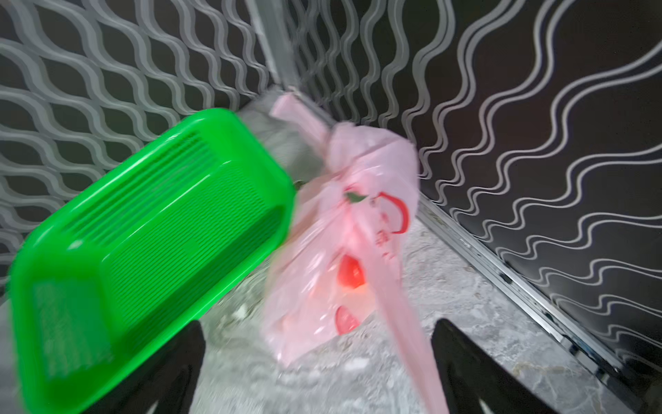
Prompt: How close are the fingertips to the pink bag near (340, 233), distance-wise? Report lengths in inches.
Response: 5.0

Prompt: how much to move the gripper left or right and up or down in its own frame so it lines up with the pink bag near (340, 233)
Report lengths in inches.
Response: 0.7 to the right; 1.3 down

